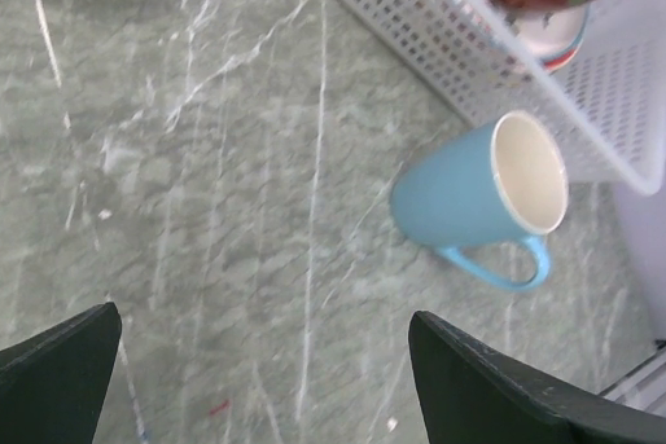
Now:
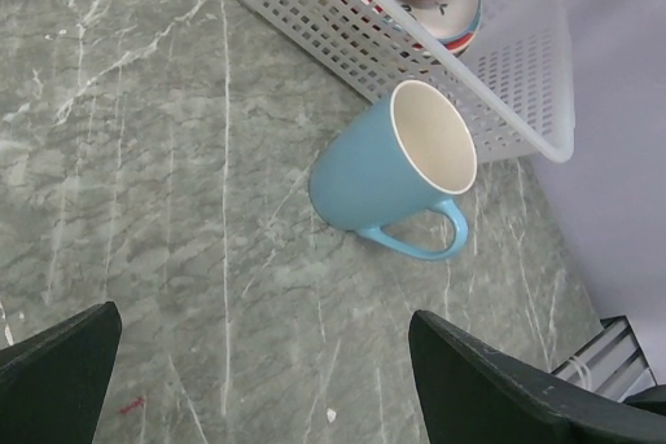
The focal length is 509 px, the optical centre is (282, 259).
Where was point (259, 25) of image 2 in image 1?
[356, 27]
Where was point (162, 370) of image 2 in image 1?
[247, 375]
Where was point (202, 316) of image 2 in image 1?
[285, 325]
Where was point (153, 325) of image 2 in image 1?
[242, 332]
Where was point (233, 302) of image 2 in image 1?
[314, 313]
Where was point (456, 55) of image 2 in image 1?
[553, 73]
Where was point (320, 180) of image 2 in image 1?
[404, 196]
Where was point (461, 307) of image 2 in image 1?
[522, 325]
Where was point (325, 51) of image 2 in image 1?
[420, 59]
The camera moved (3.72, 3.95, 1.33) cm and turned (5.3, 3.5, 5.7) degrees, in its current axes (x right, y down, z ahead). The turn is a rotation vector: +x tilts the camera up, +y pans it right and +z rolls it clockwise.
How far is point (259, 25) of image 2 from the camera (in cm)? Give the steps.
Match in image 1: (356, 27)
Lens distortion: small
Without the rotation = (356, 27) rotated by (-5.3, -3.5, -5.7) degrees = (302, 78)
Parallax in y = 78 − 25 = 53 px
Pixels from centre = 78 − 259 = -181 px
Depth = (focal length × move down − pixels from centre × move ahead) / parallax = (509 × 3.95 − (-181) × 1.33) / 53 = (2010.55 − (-240.73)) / 53 = 2251.28 / 53 = 42.5 cm
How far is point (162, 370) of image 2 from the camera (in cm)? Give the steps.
Match in image 1: (247, 375)
Lens distortion: small
Without the rotation = (247, 375) rotated by (-5.3, -3.5, -5.7) degrees = (229, 431)
Parallax in x = 229 − 162 = 67 px
Pixels from centre = 229 − 282 = -53 px
Depth = (focal length × move right − pixels from centre × move ahead) / parallax = (509 × 3.72 − (-53) × 1.33) / 67 = (1893.48 − (-70.49)) / 67 = 1963.97 / 67 = 29.3 cm
